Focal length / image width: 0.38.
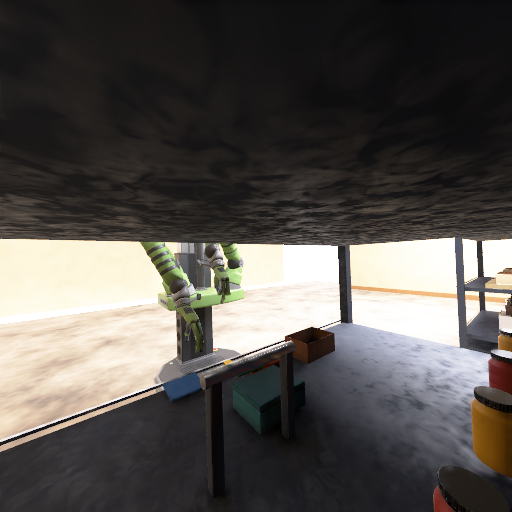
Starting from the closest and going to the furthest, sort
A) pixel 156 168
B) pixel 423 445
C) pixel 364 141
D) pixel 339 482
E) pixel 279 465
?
pixel 364 141 < pixel 156 168 < pixel 339 482 < pixel 279 465 < pixel 423 445

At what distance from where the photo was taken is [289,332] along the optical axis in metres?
2.830

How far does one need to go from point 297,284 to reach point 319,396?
294.06 inches

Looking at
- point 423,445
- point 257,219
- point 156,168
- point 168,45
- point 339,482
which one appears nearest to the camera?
point 168,45

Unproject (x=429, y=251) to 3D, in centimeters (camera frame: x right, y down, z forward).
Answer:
(402.7, -10.4, 494.5)

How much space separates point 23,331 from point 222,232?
460.7 centimetres

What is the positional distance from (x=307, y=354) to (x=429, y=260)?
5.655 metres

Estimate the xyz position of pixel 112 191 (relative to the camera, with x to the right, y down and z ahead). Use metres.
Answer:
(-0.127, -0.057, 0.189)

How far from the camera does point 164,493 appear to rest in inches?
14.55

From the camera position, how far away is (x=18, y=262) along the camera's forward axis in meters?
4.389

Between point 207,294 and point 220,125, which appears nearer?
point 220,125

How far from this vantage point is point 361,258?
6.199 metres

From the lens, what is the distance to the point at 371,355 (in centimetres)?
85.5

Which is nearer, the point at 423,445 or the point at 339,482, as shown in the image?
the point at 339,482

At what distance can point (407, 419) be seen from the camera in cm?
51.7

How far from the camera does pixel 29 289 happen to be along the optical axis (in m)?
4.472

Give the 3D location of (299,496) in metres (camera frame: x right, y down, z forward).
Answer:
(0.073, 0.404, 0.358)

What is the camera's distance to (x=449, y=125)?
0.353 ft

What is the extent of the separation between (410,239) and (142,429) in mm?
1143

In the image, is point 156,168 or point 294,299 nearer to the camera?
point 156,168

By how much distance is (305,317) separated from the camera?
3516 mm

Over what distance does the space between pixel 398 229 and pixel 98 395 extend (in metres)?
2.186

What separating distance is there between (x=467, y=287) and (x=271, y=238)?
2.396 meters
